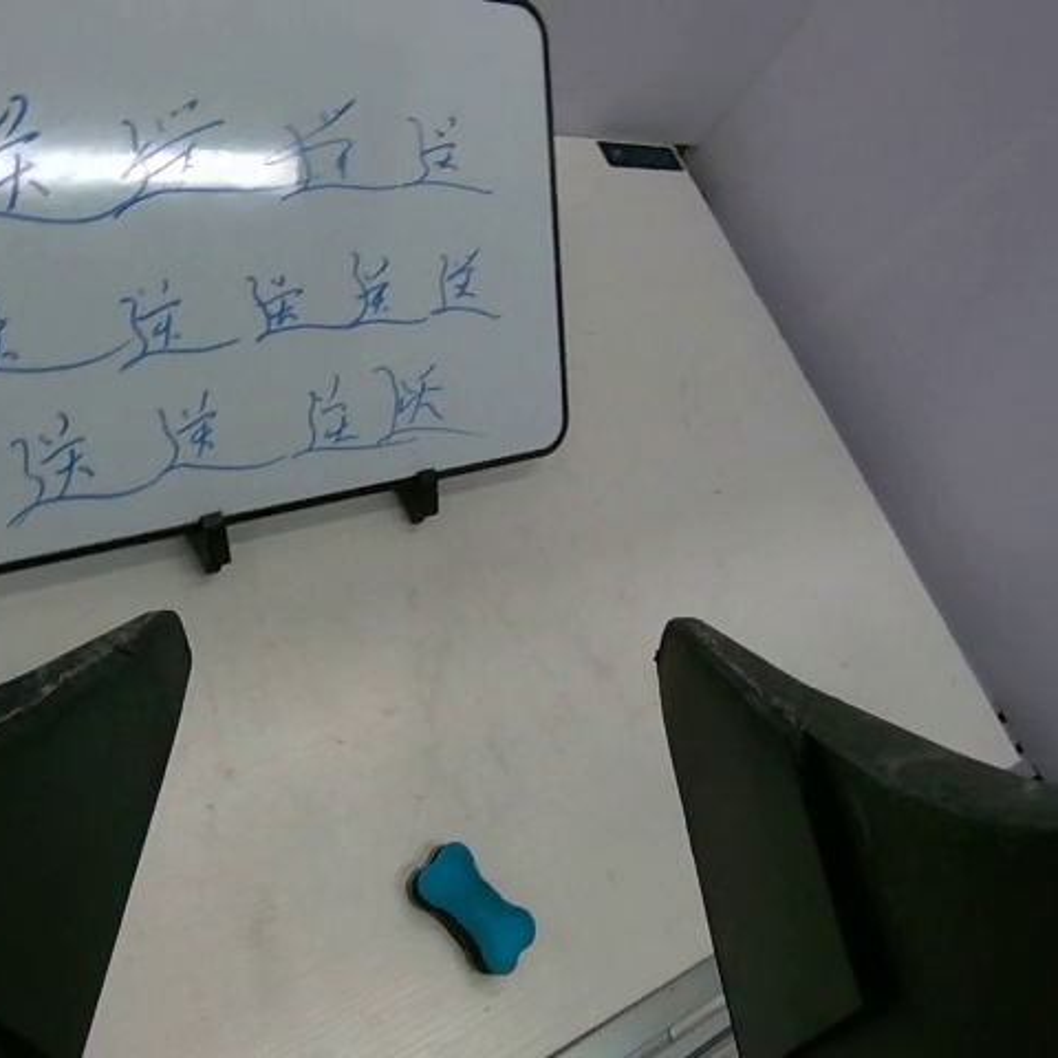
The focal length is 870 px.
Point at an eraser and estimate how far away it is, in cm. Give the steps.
Pixel: (474, 909)
Edges: (425, 859), (520, 957)
Apparent size = sqrt((520 - 425)**2 + (957 - 859)**2) = 136 px
Real size ~ 7.5 cm
Depth = focal length * real size / apparent size = 870 * 7.5 / 136 = 48.0 cm
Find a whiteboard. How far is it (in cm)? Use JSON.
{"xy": [201, 267], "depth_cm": 46.6}
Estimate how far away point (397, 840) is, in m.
0.494
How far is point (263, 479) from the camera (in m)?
0.507
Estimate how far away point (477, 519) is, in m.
0.611
